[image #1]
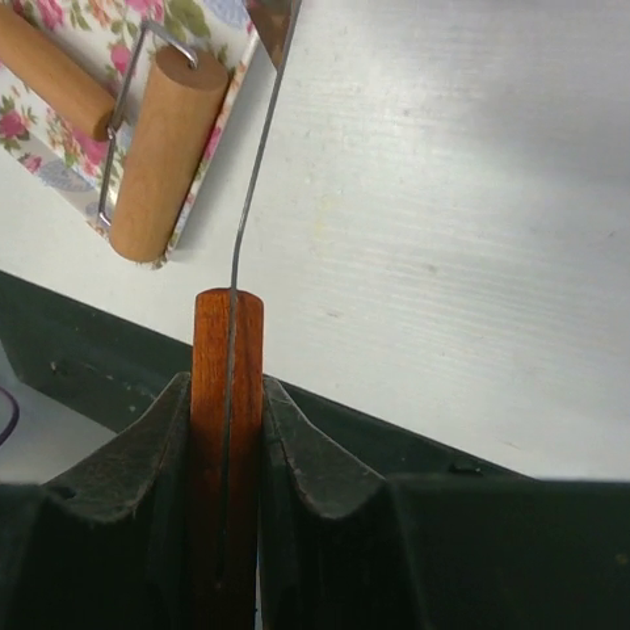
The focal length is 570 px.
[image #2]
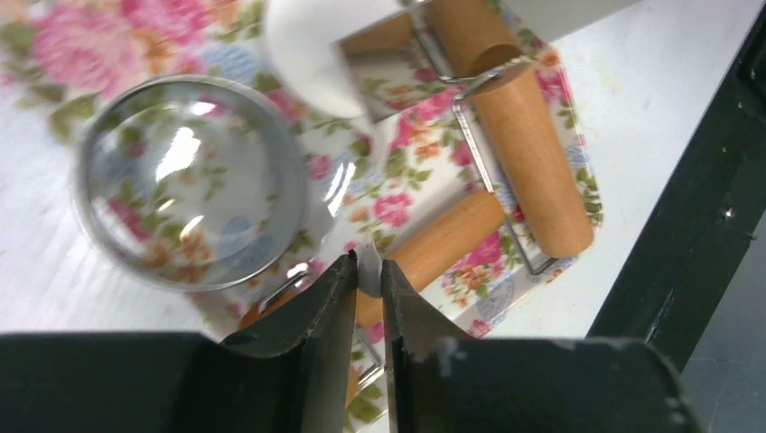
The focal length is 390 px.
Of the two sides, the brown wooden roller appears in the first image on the left.
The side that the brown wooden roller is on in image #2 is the right.
